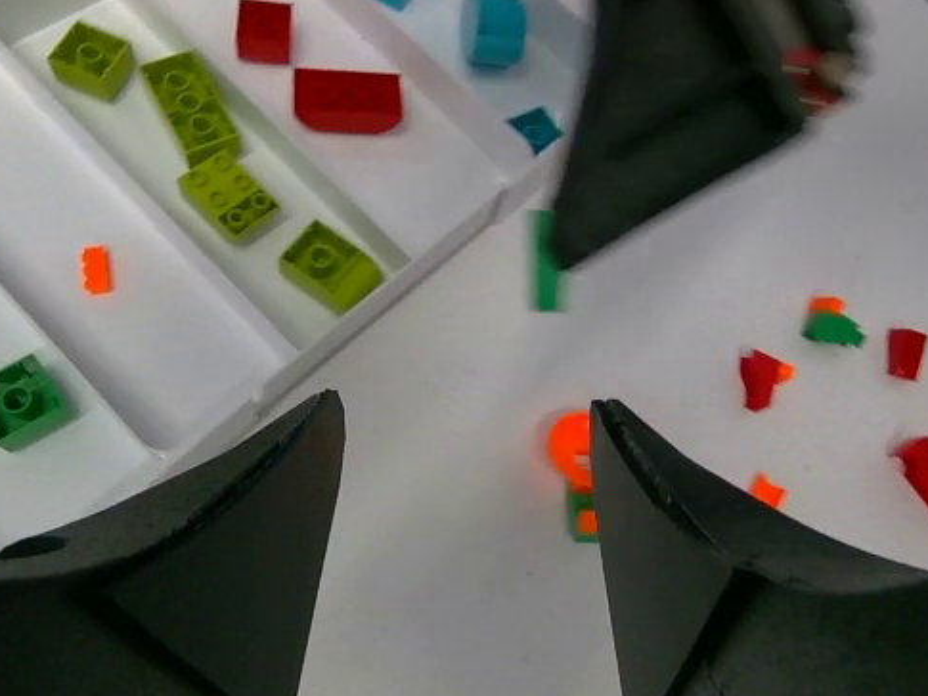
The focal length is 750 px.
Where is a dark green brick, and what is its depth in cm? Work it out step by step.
Position in the image: (18, 400)
Opposite edges: (2, 369), (41, 437)
Span in the image = √((41 − 2)² + (437 − 369)²) = 78 px
Physical span ≈ 3.7 cm
Distance from the camera = focal length × physical span / span in the image = 750 × 3.7 / 78 = 35.6 cm
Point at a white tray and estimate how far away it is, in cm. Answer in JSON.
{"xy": [402, 285], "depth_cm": 41.4}
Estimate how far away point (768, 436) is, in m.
0.450
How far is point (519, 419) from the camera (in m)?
0.418
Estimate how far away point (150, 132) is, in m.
0.426
